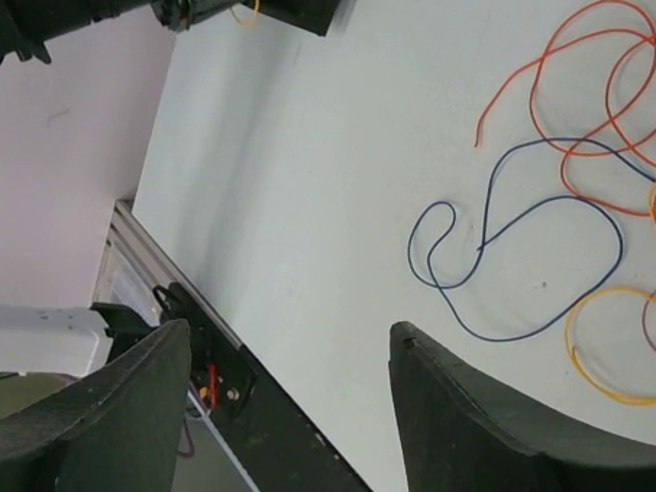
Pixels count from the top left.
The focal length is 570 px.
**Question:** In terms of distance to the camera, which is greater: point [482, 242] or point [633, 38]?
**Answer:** point [482, 242]

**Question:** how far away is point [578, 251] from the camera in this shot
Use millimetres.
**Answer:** approx. 387 millimetres

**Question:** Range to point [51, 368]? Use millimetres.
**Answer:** approx. 533 millimetres

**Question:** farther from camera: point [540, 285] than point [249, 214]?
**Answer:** no

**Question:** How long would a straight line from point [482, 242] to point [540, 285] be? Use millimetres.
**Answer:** approx. 54 millimetres

